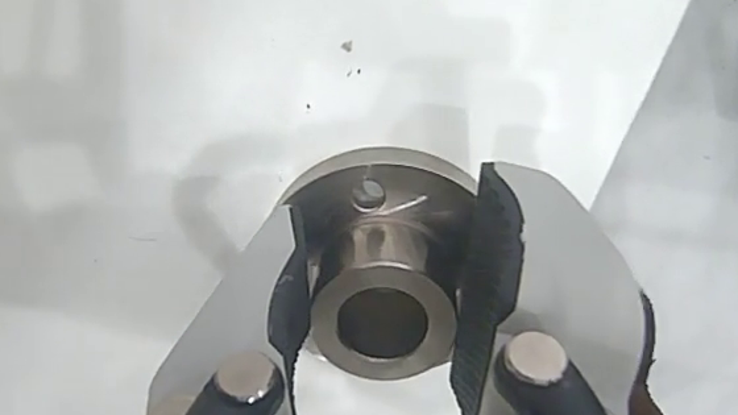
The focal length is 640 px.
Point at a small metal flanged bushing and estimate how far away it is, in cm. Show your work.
Pixel: (384, 219)
Edge pixels: (354, 375), (386, 149)
Size in pixels = √((386 - 354)² + (375 - 149)²) = 228 px
Real size ≈ 4.6 cm
Depth = focal length × real size / size in pixels = 640 × 4.6 / 228 = 12.9 cm
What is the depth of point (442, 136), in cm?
12.7
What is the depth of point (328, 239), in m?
0.12
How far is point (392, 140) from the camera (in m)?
0.13
